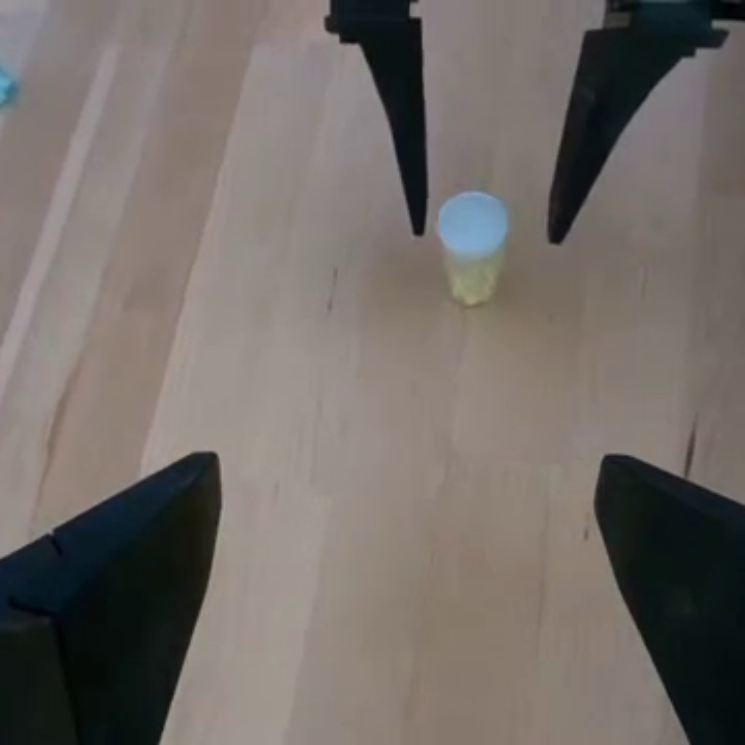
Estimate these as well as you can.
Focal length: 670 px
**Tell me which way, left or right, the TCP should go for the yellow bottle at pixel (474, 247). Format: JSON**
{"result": "right"}

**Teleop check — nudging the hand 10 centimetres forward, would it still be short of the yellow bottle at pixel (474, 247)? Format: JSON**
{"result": true}

